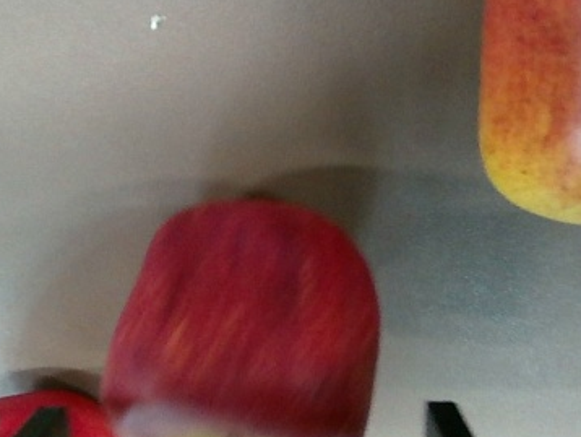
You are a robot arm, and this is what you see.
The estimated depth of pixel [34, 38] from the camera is 15.3 cm.
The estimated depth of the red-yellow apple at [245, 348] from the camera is 12.6 cm.
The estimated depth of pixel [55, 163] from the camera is 17.8 cm.
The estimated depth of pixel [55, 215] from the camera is 19.2 cm.
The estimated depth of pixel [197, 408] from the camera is 12.9 cm.
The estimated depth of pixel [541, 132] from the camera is 10.3 cm.
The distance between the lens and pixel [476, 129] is 15.2 cm.
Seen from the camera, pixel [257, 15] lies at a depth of 14.1 cm.
